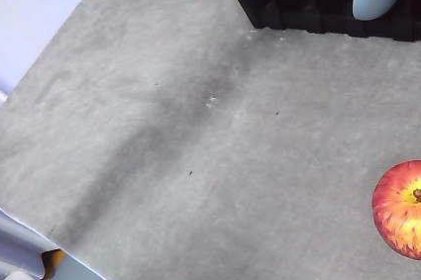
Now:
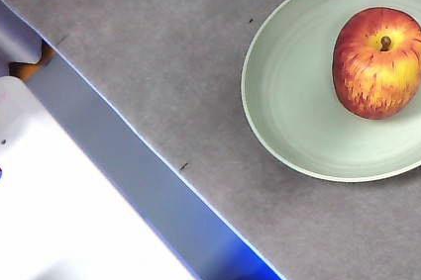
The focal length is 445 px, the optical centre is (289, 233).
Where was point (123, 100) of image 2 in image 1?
[103, 265]
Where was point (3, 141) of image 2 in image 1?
out of view
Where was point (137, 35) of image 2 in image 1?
[107, 210]
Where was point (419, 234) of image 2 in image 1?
out of view
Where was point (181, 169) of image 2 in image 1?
out of view
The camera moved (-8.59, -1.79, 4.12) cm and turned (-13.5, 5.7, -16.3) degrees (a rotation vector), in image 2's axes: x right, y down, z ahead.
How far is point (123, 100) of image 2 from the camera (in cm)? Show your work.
Match in image 1: (103, 265)
Lens distortion: small
With the camera's turn undone = (103, 265) rotated by (13.5, -5.7, 16.3) degrees = (57, 95)
Disparity in x = 57 − 123 = -66 px
Pixels from centre = 57 − 289 = -232 px
Depth = (focal length × move right − pixels from centre × move ahead) ÷ disparity = (445 × (-8.59) − (-232) × 4.12) ÷ (-66) = (-3822.55 − (-955.84)) ÷ (-66) = -2866.71 ÷ (-66) = 43.4 cm
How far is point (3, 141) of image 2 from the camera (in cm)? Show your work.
Match in image 1: out of view, so can't triangulate
Depth ≈ 44.9 cm
